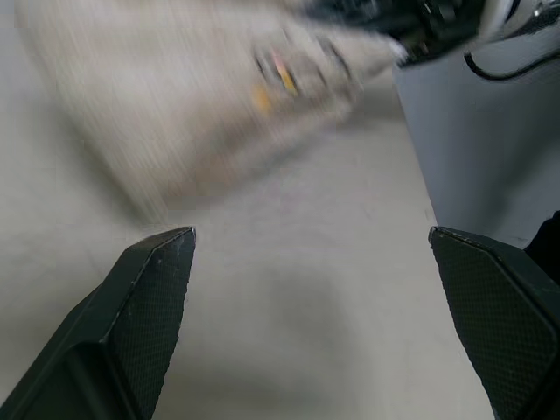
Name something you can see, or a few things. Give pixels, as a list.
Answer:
- towel (192,97)

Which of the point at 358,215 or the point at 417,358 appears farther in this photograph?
the point at 358,215

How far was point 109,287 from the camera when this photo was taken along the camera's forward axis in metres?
0.066

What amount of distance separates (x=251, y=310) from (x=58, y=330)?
8.3cm

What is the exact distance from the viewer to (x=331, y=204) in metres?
0.200

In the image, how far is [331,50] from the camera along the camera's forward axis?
151 mm

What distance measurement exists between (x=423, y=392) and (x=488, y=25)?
18.2 cm

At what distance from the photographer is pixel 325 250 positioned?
0.563 ft

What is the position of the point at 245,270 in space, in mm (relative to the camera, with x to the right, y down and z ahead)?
(-15, 26, 150)

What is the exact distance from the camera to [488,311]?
0.074 metres

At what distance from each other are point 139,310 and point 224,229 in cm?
9.8

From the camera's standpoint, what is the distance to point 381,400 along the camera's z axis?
0.124 meters

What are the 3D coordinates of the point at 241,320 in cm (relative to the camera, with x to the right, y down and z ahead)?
(-1.4, 4.1, 13.0)

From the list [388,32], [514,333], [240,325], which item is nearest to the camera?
[514,333]

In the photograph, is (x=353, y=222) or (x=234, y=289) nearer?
(x=234, y=289)

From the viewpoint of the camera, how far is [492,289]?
72 mm

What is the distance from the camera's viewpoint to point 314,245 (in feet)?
0.566

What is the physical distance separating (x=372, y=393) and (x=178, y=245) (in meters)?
0.090
